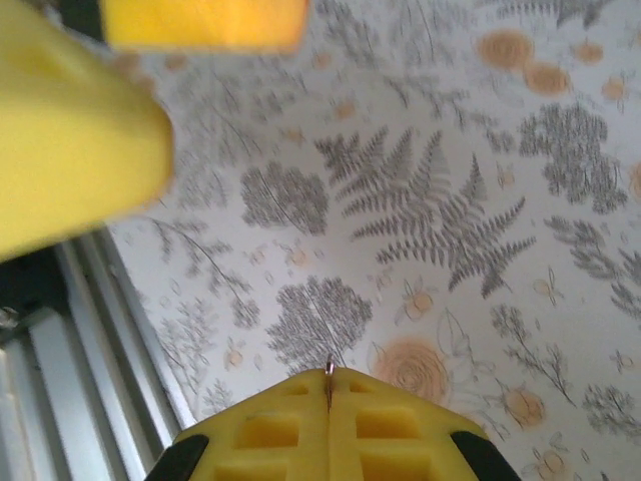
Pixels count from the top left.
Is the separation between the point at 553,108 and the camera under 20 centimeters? no
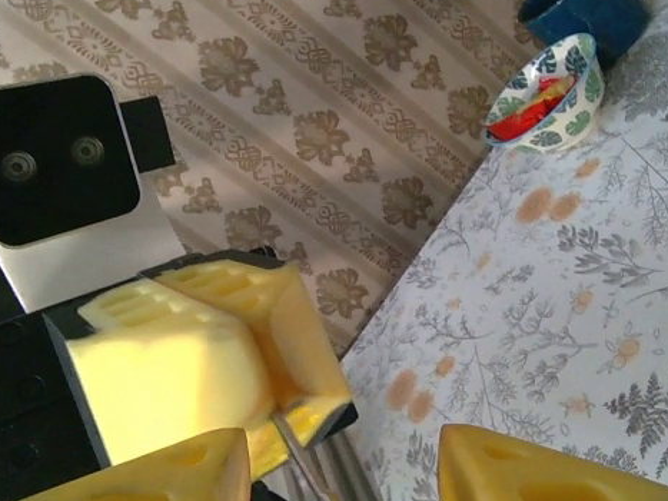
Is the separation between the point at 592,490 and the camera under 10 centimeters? yes
